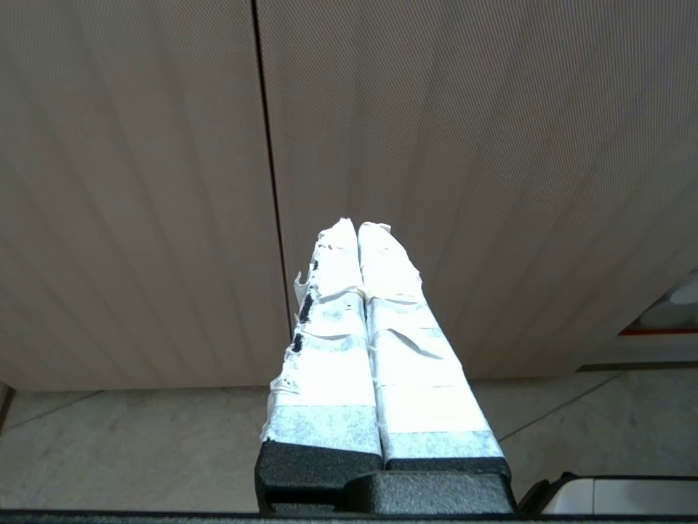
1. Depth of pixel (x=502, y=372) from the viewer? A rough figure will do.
~71 centimetres
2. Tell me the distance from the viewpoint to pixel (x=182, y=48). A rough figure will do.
~26 centimetres
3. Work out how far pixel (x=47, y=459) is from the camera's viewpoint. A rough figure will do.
~66 centimetres
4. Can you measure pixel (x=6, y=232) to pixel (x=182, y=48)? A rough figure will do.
~24 centimetres
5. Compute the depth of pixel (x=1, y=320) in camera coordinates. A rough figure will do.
~49 centimetres
